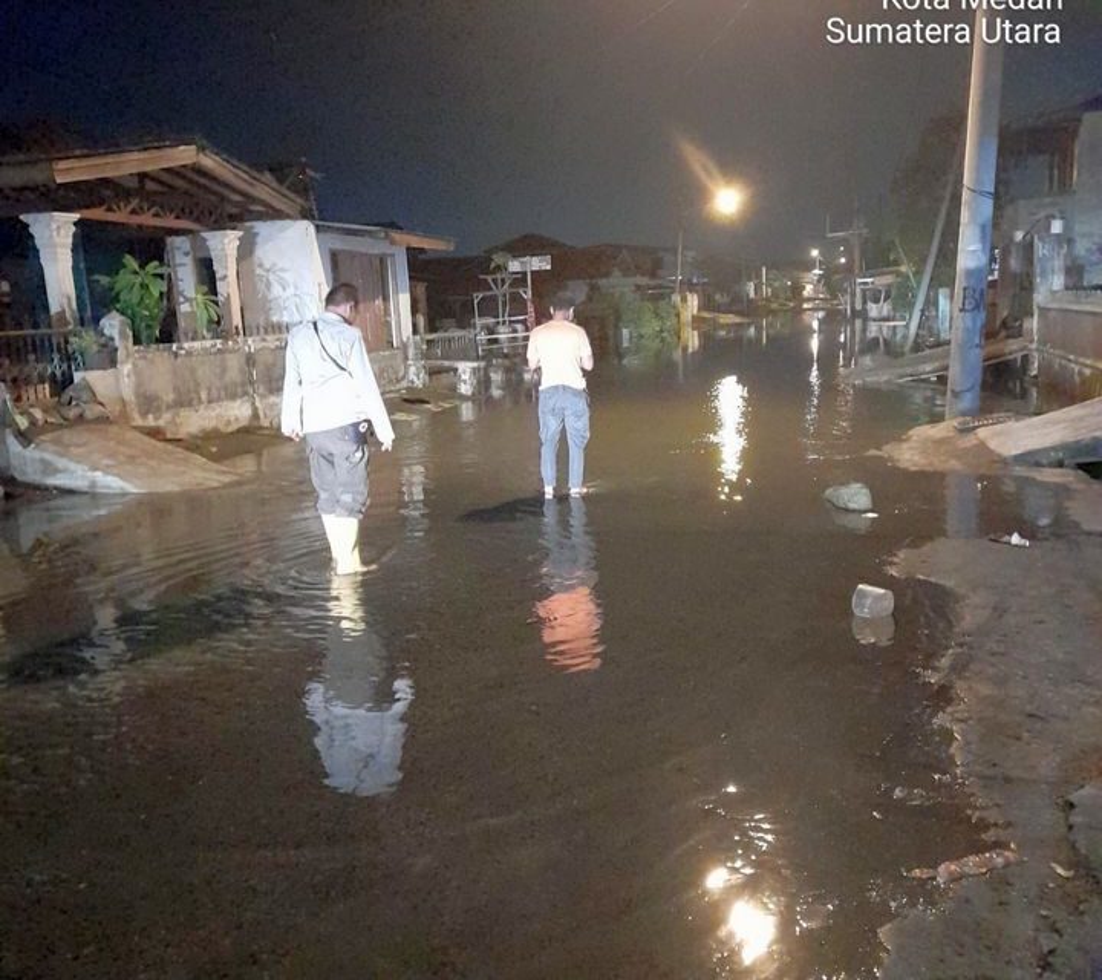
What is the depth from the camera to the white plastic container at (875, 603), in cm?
571.5
